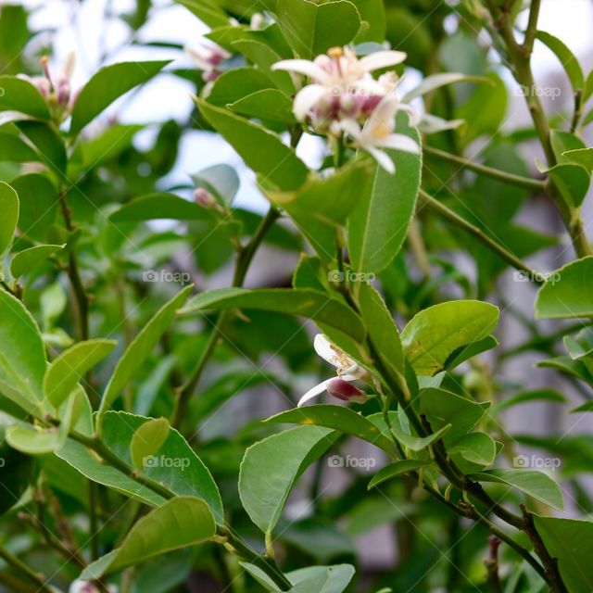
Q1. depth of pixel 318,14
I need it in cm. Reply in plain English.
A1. Pixel 318,14 lies at roughly 57.1 cm from the camera.

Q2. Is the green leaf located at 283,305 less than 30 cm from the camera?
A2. Nope.

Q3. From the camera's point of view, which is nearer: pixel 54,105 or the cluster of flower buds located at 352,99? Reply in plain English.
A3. Of pixel 54,105 and the cluster of flower buds located at 352,99, the one in front from the camera's view is the cluster of flower buds located at 352,99.

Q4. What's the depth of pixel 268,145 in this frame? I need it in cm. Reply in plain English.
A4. The distance from the camera to pixel 268,145 comes out to 50.2 cm.

